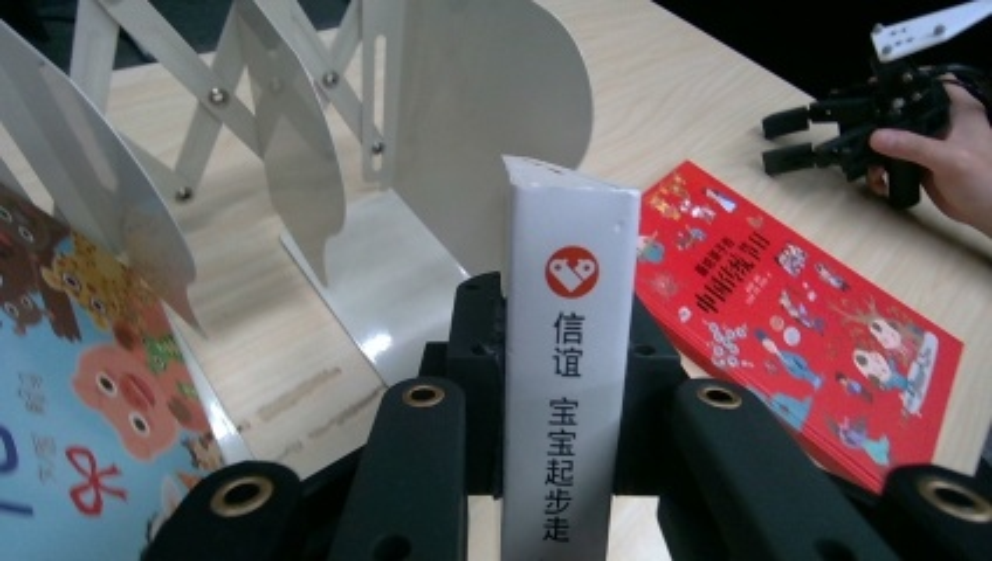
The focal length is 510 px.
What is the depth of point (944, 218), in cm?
49.0
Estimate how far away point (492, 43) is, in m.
0.23
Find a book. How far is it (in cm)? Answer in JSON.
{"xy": [574, 213], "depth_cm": 6.8}
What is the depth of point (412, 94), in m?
0.29
